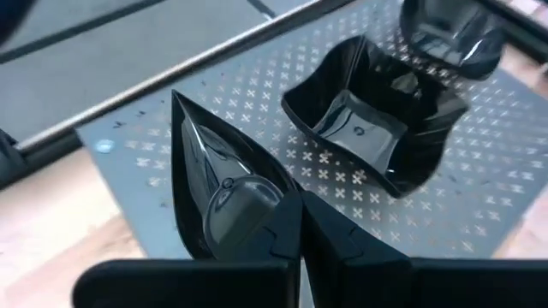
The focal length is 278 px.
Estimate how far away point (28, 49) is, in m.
1.337
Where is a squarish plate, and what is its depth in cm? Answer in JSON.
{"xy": [372, 128], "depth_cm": 19.2}
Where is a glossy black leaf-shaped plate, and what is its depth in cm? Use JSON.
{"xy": [214, 185], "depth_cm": 12.7}
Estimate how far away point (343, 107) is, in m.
0.197
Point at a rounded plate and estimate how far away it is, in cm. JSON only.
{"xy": [449, 34], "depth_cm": 23.5}
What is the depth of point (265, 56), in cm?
21.7
